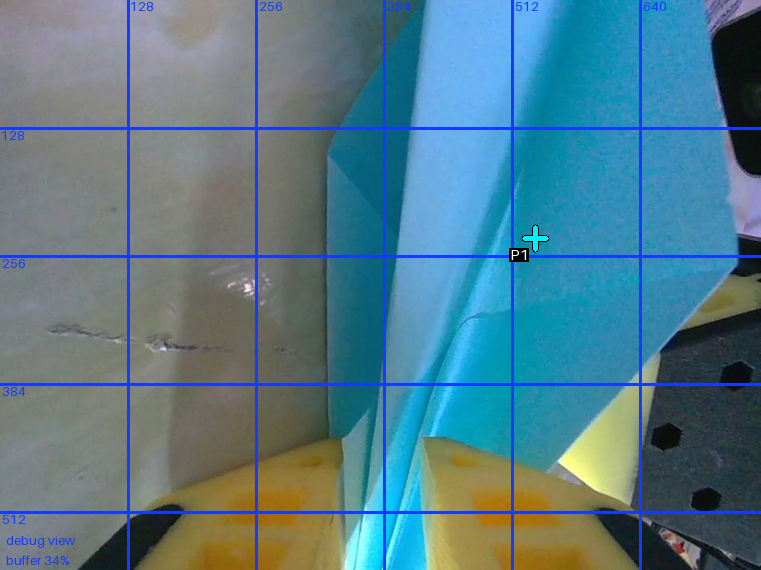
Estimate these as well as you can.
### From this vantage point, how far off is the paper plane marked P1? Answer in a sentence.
The distance between the lens and the paper plane marked P1 is 8.0 cm.

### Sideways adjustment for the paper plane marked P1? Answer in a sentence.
Lining my fingers up with the paper plane marked P1 takes a sideways move of 2.5 cm to the right.

